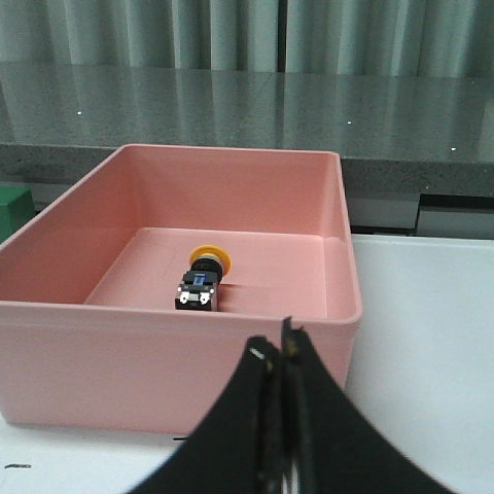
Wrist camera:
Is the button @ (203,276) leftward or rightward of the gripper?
Left
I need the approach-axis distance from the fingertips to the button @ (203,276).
28.8 cm
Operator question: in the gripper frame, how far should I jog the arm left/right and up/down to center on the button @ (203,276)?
6.1 cm to the left, 11.1 cm down
